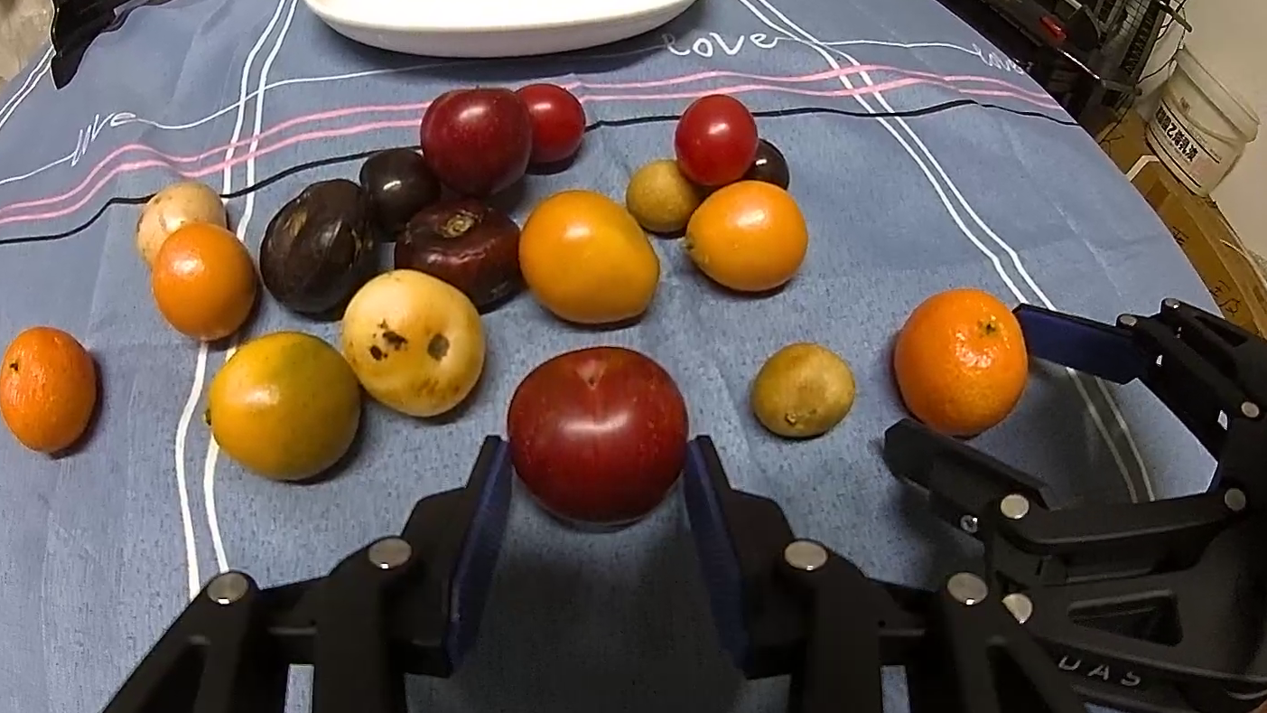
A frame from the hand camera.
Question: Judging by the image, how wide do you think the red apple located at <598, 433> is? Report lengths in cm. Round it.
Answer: 4 centimetres.

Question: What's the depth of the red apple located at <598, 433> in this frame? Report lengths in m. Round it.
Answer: 0.11 metres.

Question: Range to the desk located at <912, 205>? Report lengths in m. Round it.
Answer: 0.21 metres.

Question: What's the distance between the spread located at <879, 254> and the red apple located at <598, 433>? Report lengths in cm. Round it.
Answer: 14 centimetres.

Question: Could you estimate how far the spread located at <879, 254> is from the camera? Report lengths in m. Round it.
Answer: 0.19 metres.

